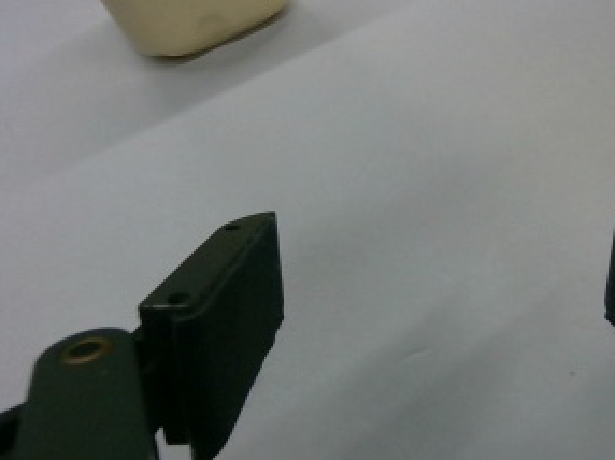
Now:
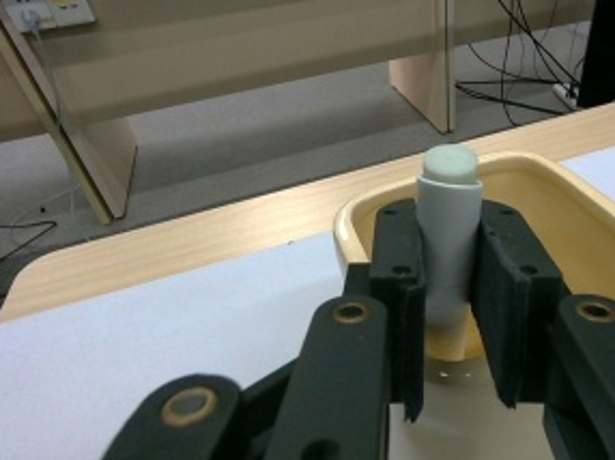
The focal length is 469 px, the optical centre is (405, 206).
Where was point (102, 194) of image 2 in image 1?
out of view
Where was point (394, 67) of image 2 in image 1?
out of view
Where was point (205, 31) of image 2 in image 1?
out of view
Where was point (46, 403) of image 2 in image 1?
out of view
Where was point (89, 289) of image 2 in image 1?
out of view
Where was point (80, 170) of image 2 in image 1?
out of view
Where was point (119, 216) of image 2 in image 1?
out of view
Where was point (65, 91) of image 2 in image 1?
out of view
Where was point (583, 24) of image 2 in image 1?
out of view
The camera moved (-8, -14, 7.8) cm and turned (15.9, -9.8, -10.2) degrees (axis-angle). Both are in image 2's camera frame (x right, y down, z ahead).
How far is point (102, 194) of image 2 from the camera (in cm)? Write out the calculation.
Match in image 1: out of view, so can't triangulate
Depth by eye: about 144.4 cm
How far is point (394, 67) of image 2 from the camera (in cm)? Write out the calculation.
Match in image 1: out of view, so can't triangulate
Depth by eye: about 210.3 cm
